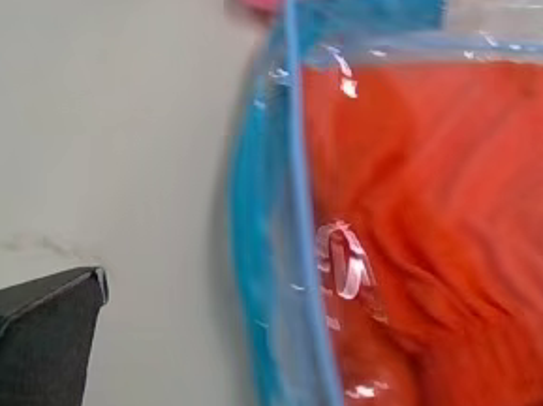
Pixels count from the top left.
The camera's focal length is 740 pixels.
pixel x=453, y=279 z-depth: 21.3 cm.
pixel x=416, y=12/pixel x=367, y=354 closer to camera: Pixel x=367, y=354.
sensor-to-pixel x=438, y=113 distance: 26.1 cm.
nearest pick (pixel x=421, y=271, pixel x=38, y=339): Pixel x=38, y=339.
